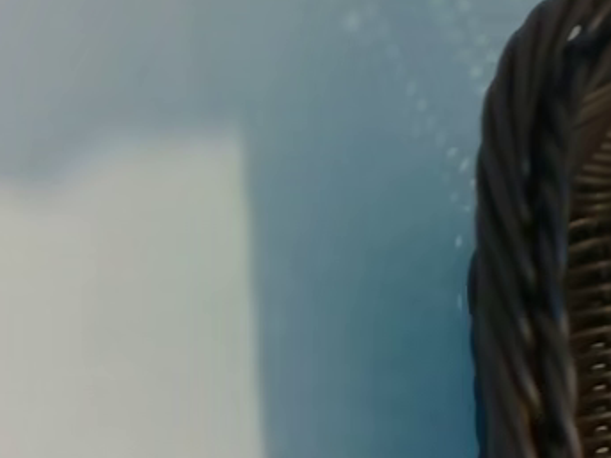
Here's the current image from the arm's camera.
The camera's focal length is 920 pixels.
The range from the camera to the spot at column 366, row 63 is 17.4 cm.
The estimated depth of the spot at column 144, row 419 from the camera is 16.9 cm.
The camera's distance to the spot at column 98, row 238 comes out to 16.6 cm.
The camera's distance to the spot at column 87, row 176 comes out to 16.5 cm.
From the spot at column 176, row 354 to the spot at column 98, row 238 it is 2.5 cm.
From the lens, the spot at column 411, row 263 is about 17.7 cm away.
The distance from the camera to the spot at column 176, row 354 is 16.9 cm.
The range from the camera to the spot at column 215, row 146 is 16.9 cm.
